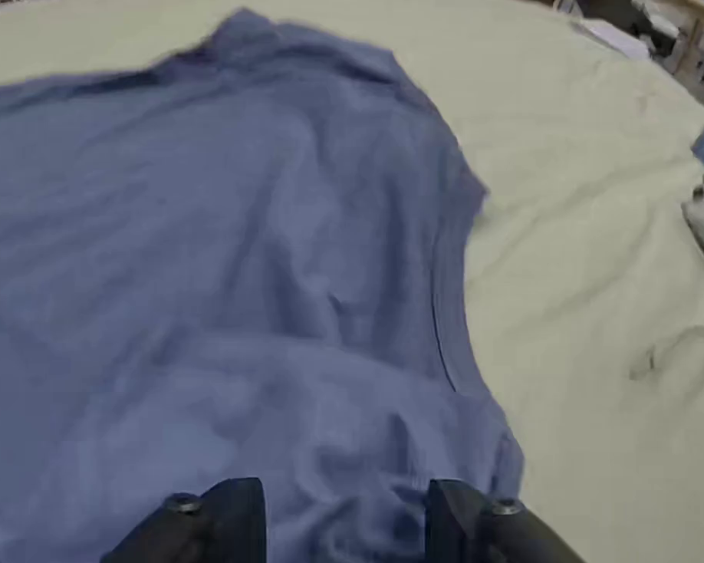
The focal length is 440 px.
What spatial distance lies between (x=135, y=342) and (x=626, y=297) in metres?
0.30

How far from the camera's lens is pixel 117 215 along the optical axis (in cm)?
25.5

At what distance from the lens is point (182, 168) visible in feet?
0.94

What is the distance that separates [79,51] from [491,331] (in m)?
0.60

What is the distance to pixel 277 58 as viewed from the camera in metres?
0.36

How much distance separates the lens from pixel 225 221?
257mm

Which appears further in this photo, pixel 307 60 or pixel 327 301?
pixel 307 60

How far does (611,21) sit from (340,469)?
95.68 inches

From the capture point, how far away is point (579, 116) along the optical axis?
428 mm

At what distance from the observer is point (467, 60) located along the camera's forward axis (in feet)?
1.60

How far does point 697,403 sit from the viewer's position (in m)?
0.21

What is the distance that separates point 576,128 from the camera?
0.41m

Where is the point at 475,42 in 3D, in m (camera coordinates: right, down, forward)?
(0.176, -0.339, 0.546)

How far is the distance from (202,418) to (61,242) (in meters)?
0.16

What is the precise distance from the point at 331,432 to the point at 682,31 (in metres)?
4.86

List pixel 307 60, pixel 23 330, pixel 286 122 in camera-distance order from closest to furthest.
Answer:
pixel 23 330
pixel 286 122
pixel 307 60

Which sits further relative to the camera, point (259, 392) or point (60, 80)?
point (60, 80)

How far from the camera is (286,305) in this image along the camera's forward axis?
0.719 feet

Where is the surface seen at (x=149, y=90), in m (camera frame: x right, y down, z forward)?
(-0.185, -0.176, 0.349)

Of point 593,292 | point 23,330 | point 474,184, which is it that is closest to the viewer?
point 23,330

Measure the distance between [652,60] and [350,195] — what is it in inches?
36.83

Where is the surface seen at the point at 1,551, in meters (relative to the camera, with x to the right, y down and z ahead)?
(-0.151, 0.116, 0.122)

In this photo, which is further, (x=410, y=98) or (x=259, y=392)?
(x=410, y=98)
